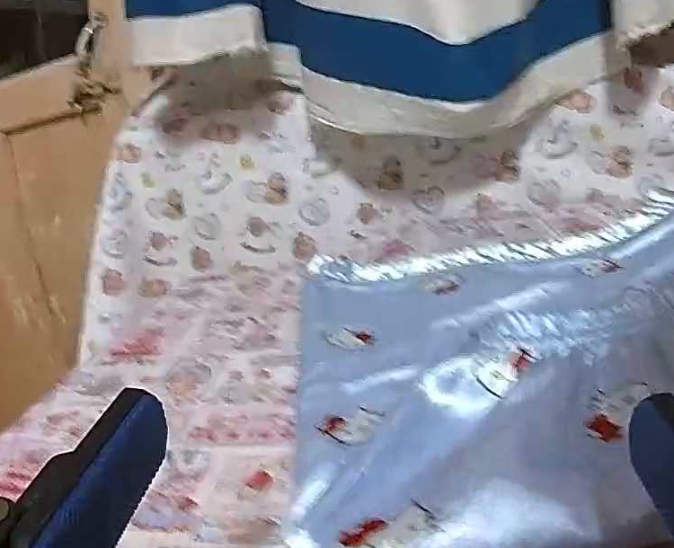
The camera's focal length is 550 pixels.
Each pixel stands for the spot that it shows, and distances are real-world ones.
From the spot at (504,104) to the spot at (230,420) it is 387 millimetres.
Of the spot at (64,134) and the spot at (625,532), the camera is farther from the spot at (64,134).
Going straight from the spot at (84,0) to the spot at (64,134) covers 223 millimetres.
